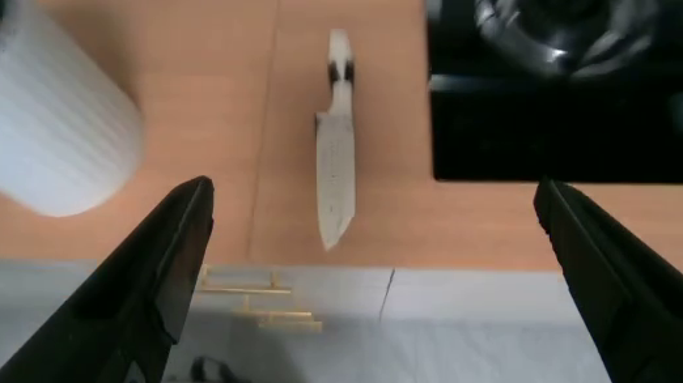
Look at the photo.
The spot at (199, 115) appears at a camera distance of 517 mm.
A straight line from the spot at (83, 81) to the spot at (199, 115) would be 146 mm long.
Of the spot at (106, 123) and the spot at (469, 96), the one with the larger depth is the spot at (469, 96).
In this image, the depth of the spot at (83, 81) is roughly 385 mm.
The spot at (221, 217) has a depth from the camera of 460 mm.
